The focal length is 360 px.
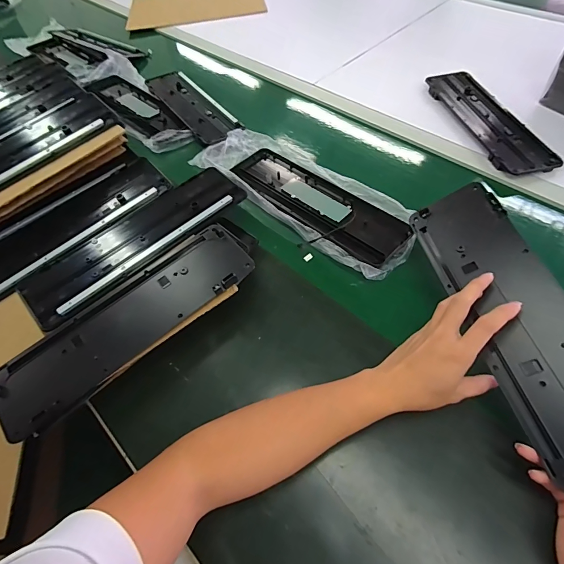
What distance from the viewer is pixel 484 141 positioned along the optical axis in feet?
2.293

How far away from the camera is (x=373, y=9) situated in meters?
1.250

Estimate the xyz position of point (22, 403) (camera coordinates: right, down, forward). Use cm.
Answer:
(-31.4, 14.7, 43.3)

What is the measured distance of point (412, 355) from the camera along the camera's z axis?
1.326 feet

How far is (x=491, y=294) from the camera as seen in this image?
43.3 centimetres

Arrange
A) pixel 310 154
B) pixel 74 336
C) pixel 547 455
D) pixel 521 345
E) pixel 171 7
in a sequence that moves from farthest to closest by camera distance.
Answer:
pixel 171 7
pixel 310 154
pixel 74 336
pixel 521 345
pixel 547 455

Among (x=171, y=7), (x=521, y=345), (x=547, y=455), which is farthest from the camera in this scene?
(x=171, y=7)

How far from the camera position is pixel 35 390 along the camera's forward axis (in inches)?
17.26

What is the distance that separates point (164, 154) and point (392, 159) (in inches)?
18.90

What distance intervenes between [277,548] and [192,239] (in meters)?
0.401

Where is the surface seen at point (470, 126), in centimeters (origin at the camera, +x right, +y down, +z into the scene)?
(38.3, -31.6, 72.6)

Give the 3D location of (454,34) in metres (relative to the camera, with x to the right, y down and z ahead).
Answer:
(0.552, -0.792, 1.148)

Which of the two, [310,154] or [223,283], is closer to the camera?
[223,283]

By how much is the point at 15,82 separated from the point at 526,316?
3.228 feet

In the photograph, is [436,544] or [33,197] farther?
[33,197]

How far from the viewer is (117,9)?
1487mm

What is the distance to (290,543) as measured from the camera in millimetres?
374

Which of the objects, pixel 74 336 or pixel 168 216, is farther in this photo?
pixel 168 216

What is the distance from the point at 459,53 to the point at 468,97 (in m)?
0.533

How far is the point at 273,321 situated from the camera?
0.519 meters

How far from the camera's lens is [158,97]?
896mm

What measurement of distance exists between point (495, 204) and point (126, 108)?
32.92 inches

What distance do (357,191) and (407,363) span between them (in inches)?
14.19
